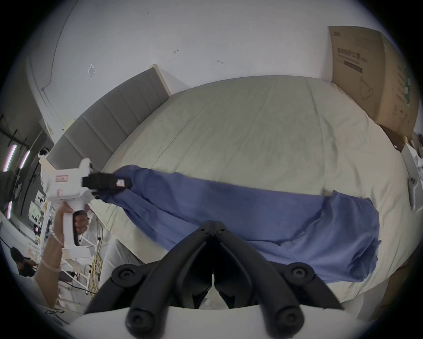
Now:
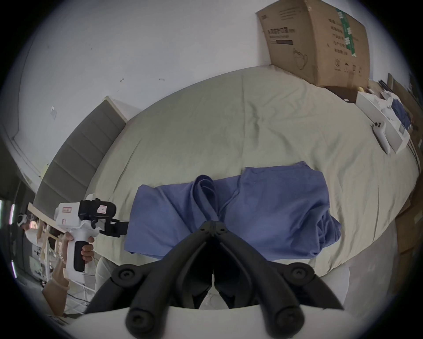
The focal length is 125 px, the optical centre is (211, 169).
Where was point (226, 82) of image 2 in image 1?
[291, 85]
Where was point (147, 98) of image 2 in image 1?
[199, 77]
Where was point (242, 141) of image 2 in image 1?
[322, 159]
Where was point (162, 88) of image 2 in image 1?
[218, 71]
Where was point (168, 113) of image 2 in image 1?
[227, 98]
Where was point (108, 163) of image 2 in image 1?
[145, 133]
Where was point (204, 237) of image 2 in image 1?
on the gripper
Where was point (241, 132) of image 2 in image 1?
[320, 148]
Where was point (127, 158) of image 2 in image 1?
[173, 134]
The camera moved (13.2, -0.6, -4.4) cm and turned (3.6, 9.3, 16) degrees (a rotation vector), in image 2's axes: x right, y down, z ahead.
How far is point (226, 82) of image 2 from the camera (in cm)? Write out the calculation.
In image 1: (291, 85)
Lens distortion: too large to triangulate
Estimated depth ~ 63.9 cm
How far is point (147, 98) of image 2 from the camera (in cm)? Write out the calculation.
In image 1: (199, 77)
Lens distortion: too large to triangulate
Estimated depth ~ 95.2 cm
